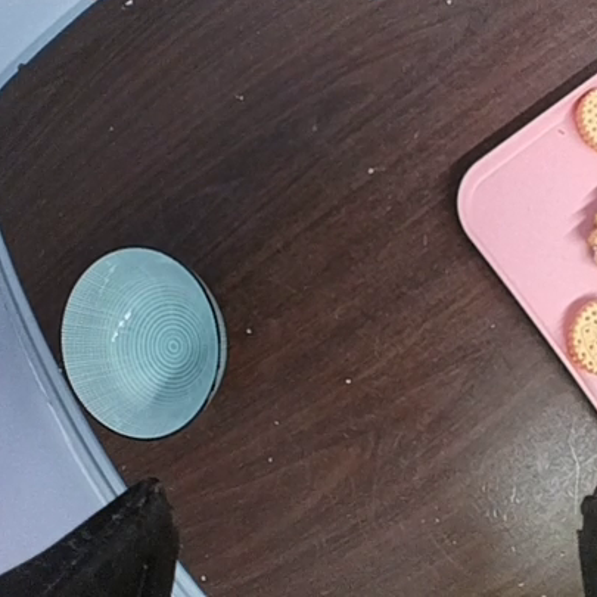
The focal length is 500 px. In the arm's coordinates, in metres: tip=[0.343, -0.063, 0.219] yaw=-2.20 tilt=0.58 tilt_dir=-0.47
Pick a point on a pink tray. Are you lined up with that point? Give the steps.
Pink tray: at (537, 214)
Where the gripper would land: (412, 394)
Offset right in the picture ≈ 0.081 m
Offset up in the picture ≈ 0.112 m
Picture right, in the arm's axes = (cos(yaw), sin(yaw)) = (cos(-2.20), sin(-2.20)) = (-0.589, -0.808)
Picture up, in the arm's axes = (-sin(yaw), cos(yaw)) = (0.808, -0.589)
Move = offset right × picture right + offset up × picture up = 0.081 × (-0.589, -0.808) + 0.112 × (0.808, -0.589) = (0.043, -0.131) m
Goal = tip + move = (0.343, -0.063) + (0.043, -0.131) = (0.386, -0.194) m
Distance to move = √(0.043² + (-0.131)²) = 0.138 m
Lined up (within 0.02 m)? 0.138 ≥ 0.02, so no
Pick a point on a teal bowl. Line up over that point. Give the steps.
Teal bowl: at (142, 342)
Where the gripper would land: (412, 394)
Offset right in the picture ≈ -0.169 m
Offset up in the picture ≈ 0.028 m
Picture right, in the arm's axes = (cos(yaw), sin(yaw)) = (cos(-2.20), sin(-2.20)) = (-0.589, -0.808)
Picture up, in the arm's axes = (-sin(yaw), cos(yaw)) = (0.808, -0.589)
Move = offset right × picture right + offset up × picture up = -0.169 × (-0.589, -0.808) + 0.028 × (0.808, -0.589) = (0.122, 0.120) m
Goal = tip + move = (0.343, -0.063) + (0.122, 0.120) = (0.465, 0.057) m
Distance to move = √(0.122² + 0.120²) = 0.171 m
Lined up before moving (within 0.02 m)? 0.171 ≥ 0.02, so no
